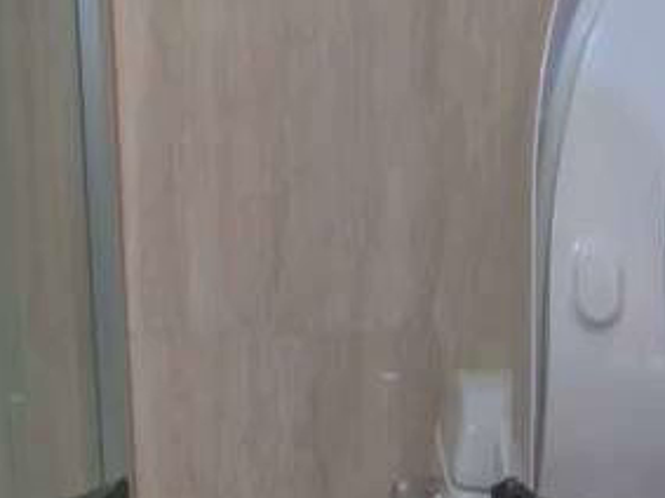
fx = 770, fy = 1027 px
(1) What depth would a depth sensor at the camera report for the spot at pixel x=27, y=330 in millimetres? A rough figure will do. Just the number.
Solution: 723
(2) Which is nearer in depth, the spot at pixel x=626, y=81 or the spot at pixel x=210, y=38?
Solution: spot at pixel x=626, y=81
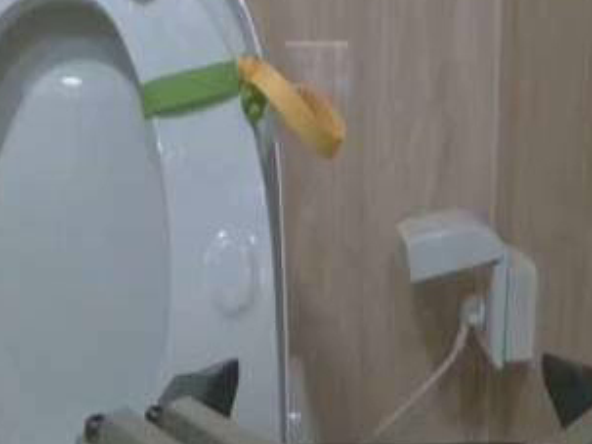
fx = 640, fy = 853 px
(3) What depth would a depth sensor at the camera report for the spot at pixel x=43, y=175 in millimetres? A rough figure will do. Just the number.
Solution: 565
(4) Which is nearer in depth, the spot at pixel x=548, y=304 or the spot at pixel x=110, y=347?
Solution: spot at pixel x=110, y=347
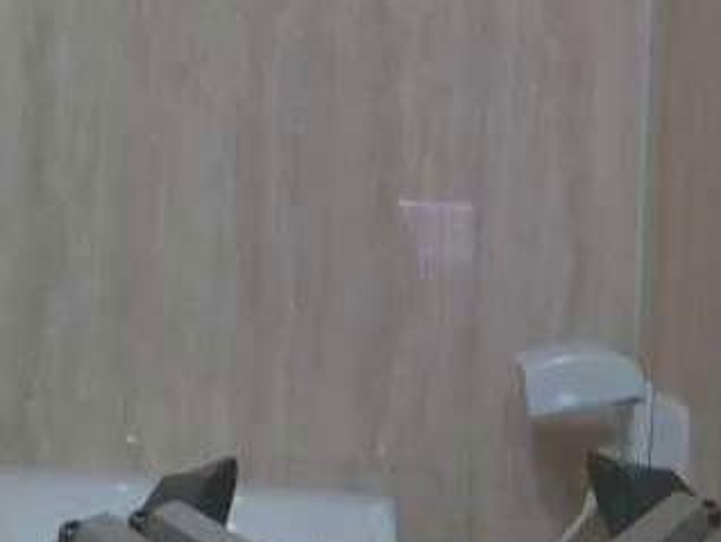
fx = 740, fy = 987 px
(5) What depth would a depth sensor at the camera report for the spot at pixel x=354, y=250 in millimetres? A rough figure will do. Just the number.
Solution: 819
